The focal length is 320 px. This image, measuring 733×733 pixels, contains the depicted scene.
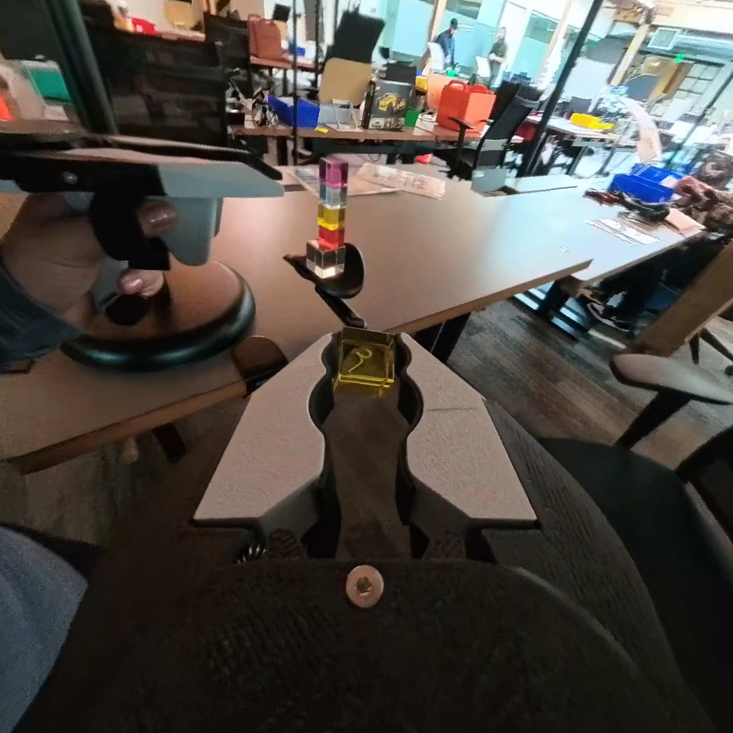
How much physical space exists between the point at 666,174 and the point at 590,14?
1197 mm

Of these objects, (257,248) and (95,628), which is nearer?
(95,628)

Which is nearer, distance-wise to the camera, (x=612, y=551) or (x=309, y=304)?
(x=612, y=551)

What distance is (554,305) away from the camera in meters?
2.13

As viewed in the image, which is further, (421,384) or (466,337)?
(466,337)

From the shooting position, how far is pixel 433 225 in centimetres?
84.3

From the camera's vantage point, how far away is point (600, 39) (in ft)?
15.60

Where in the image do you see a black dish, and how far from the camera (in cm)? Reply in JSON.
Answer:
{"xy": [349, 273], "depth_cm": 44.2}

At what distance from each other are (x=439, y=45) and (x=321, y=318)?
6746 millimetres

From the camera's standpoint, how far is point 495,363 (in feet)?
5.82

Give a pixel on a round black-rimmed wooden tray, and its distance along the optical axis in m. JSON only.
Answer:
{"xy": [185, 314], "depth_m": 0.420}

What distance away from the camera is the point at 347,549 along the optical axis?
3.422ft

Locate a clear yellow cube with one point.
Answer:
(364, 364)

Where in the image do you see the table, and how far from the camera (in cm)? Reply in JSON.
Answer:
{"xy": [440, 240], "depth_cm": 78.3}

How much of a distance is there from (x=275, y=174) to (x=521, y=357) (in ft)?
6.21

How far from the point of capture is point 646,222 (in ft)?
4.78

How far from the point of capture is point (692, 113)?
416.3 centimetres

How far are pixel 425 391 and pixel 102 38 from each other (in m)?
1.64

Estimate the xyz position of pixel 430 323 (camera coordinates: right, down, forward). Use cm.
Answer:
(11.8, -7.9, 57.8)

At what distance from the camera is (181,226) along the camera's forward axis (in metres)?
0.19

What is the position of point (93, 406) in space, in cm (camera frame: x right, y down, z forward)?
(-29.3, 4.2, 34.5)
